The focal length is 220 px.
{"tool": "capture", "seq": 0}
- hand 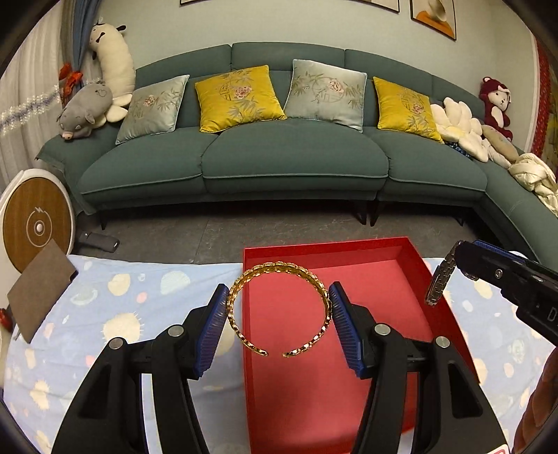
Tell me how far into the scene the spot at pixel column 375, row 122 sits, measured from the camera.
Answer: 100.8 cm
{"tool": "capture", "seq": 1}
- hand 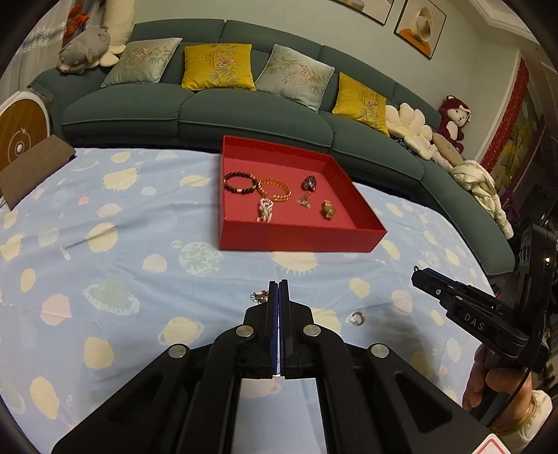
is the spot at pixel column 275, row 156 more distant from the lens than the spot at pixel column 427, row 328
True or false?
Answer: true
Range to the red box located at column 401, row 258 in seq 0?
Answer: 29.8 cm
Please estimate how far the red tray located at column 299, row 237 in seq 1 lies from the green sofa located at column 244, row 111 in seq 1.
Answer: 77.4 cm
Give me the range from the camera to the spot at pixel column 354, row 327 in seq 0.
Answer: 7.9 cm
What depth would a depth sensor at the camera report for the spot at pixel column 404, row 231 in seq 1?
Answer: 42.0 cm
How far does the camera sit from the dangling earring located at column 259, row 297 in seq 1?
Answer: 22.2 cm
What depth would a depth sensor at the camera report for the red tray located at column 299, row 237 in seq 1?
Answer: 26.5 cm
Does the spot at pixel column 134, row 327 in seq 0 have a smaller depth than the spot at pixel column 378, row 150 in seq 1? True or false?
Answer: true
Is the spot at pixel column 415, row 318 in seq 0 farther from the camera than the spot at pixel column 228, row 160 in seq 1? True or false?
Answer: false
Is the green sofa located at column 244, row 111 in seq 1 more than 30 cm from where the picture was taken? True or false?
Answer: true
